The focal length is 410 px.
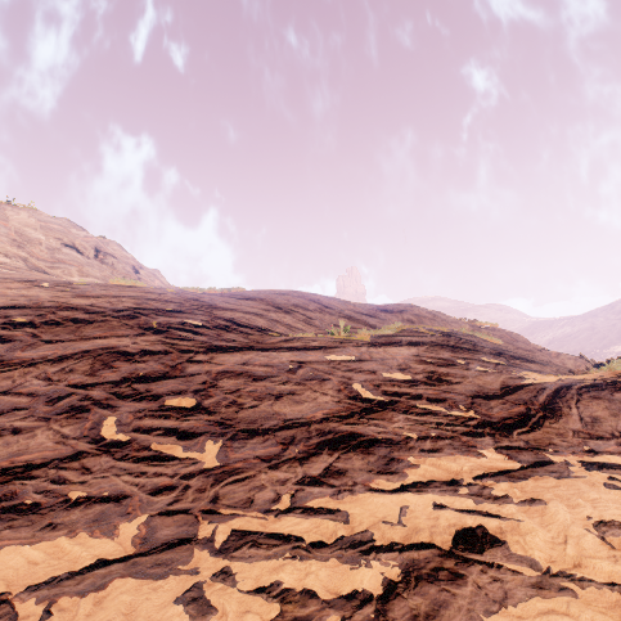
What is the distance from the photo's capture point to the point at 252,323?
10045 millimetres

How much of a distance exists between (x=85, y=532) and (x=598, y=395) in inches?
210

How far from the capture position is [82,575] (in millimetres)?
2507

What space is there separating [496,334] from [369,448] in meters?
15.2

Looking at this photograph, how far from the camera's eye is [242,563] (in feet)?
7.93

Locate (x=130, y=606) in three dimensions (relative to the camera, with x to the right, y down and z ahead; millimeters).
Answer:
(-907, 1522, 2211)

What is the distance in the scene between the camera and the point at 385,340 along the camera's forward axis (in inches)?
327

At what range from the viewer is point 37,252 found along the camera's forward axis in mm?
26026

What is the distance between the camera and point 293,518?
2876 millimetres

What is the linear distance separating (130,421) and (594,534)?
4.53 meters

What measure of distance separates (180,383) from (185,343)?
64.1 inches

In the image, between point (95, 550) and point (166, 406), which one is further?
point (166, 406)

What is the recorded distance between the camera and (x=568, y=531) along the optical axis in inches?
92.8

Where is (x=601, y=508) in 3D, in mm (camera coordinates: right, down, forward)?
(1980, 1353, 2617)

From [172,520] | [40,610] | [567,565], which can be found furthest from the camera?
[172,520]

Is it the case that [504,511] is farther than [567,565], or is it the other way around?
[504,511]

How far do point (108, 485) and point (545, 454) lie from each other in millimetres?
3846

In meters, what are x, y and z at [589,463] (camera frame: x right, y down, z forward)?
(2.48, 1.37, 3.43)

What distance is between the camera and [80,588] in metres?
2.39

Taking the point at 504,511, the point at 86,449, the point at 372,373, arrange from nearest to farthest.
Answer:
the point at 504,511, the point at 86,449, the point at 372,373

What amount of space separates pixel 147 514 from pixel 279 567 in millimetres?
1239

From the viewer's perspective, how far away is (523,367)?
25.3ft

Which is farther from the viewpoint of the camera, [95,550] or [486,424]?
[486,424]
